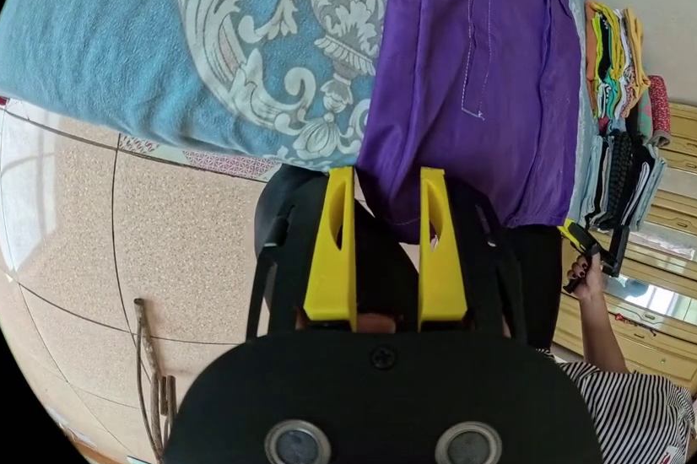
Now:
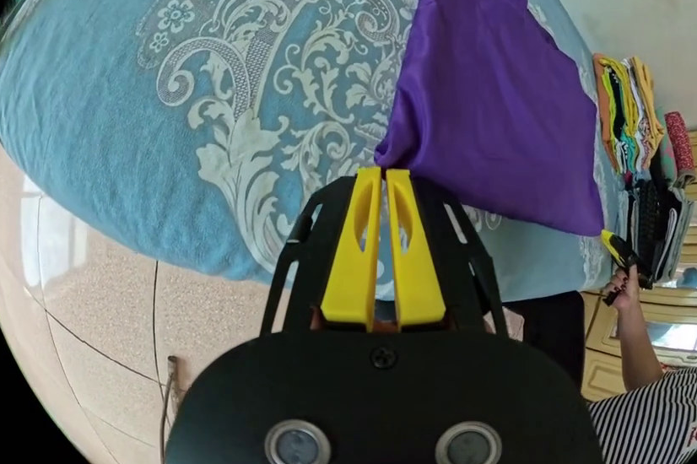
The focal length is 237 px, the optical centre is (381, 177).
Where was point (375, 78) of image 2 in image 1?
out of view
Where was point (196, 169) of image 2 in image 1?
out of view
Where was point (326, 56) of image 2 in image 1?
out of view
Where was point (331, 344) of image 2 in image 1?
on the gripper
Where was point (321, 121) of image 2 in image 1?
out of view
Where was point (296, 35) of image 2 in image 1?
out of view
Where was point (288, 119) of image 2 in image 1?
out of view
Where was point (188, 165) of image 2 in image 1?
out of view
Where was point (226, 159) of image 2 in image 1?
out of view
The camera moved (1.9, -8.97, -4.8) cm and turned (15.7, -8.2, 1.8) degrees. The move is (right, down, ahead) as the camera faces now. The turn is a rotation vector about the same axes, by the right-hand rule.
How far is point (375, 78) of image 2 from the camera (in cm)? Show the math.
Same point in image 1: out of view, so can't triangulate
Estimated depth ≈ 24.1 cm
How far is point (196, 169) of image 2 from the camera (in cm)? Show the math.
Same point in image 1: out of view, so can't triangulate
Estimated depth ≈ 15.6 cm
